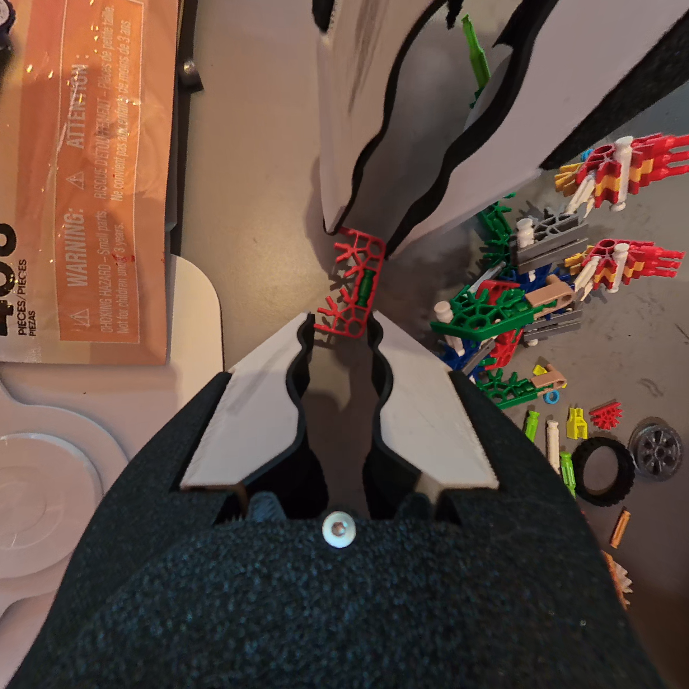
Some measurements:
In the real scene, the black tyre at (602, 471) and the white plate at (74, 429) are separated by 31 cm, point to point.
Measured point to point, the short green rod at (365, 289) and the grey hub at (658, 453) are 24 cm apart.
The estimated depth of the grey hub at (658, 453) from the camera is 20 cm.
